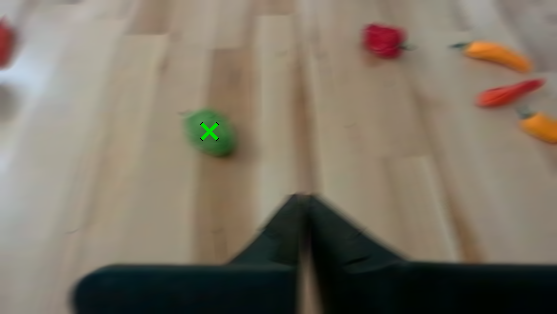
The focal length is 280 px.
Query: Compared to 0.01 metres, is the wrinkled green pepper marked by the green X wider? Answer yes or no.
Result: Yes.
